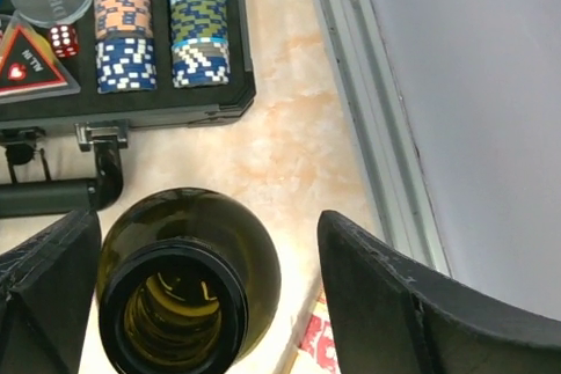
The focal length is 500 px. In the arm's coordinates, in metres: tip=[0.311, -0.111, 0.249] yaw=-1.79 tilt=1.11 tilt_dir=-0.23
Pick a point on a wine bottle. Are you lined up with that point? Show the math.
Wine bottle: pixel (188, 263)
Where the gripper would land if it went straight down: (204, 228)
Error right in the image ≈ -0.003 m
Error up in the image ≈ -0.013 m
Image right, in the arm's axes = (cos(yaw), sin(yaw)) = (cos(-1.79), sin(-1.79)) = (-0.217, -0.976)
Image up, in the arm's axes = (-sin(yaw), cos(yaw)) = (0.976, -0.217)
Move = error right × image right + error up × image up = -0.003 × (-0.217, -0.976) + (-0.013) × (0.976, -0.217) = (-0.012, 0.006) m
Target = tip + move = (0.311, -0.111) + (-0.012, 0.006) = (0.299, -0.105) m
Length of the move = √((-0.012)² + 0.006²) = 0.013 m
Lined up (within 0.02 m)? 0.013 < 0.02, so yes
